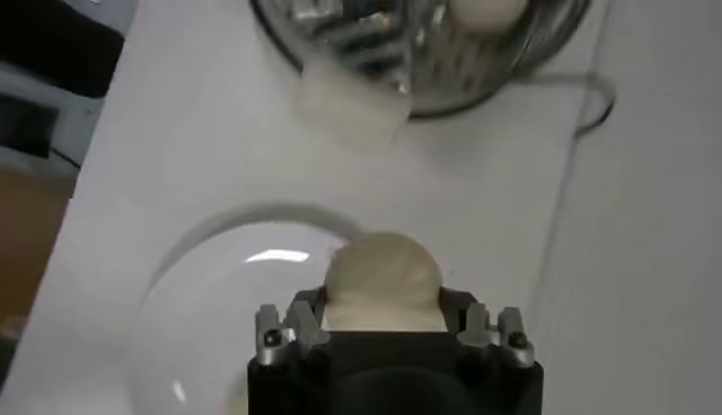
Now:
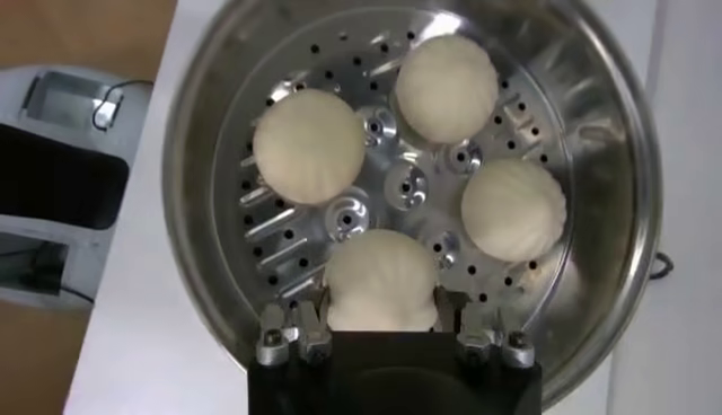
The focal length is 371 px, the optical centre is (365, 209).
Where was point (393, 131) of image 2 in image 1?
out of view
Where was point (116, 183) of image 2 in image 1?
[112, 54]
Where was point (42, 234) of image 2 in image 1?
[32, 94]
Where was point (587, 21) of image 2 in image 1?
out of view
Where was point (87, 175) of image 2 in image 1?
[83, 38]
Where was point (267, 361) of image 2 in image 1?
on the gripper
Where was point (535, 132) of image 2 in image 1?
out of view
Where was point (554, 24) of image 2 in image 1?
out of view
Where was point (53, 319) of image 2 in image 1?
[34, 196]
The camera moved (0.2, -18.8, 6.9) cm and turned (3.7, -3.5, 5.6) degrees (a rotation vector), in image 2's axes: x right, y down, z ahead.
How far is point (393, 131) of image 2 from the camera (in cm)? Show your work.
In image 1: out of view, so can't triangulate
Depth by eye ≈ 28.0 cm
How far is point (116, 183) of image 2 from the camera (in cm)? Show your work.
In image 1: (112, 54)
Lens distortion: small
With the camera's turn undone = (112, 54) rotated by (-3.7, 3.5, -5.6) degrees = (137, 109)
Disparity in y = 109 − 183 = -74 px
Pixels from centre = 109 − 209 = -100 px
Depth = (focal length × move down − pixels from centre × move ahead) ÷ disparity = (371 × (-18.8) − (-100) × 6.9) ÷ (-74) = (-6974.8 − (-690)) ÷ (-74) = -6284.8 ÷ (-74) = 84.9 cm
